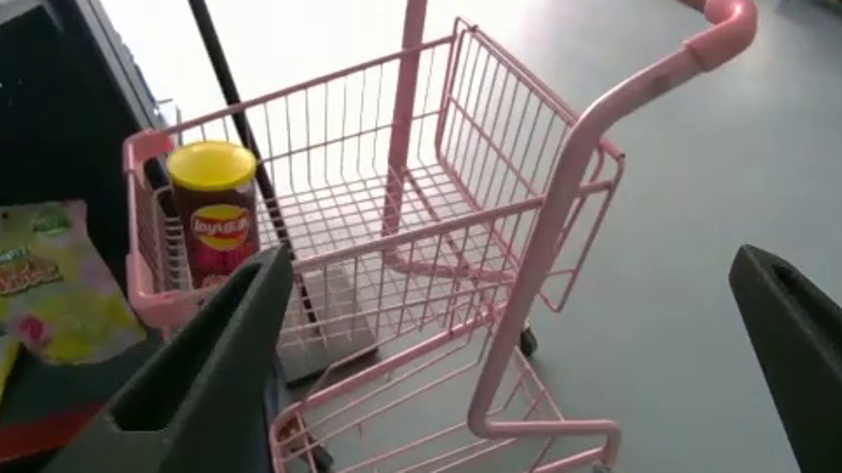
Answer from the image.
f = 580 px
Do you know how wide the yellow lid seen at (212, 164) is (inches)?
2.7 in.
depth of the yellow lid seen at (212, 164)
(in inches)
18.9 in.
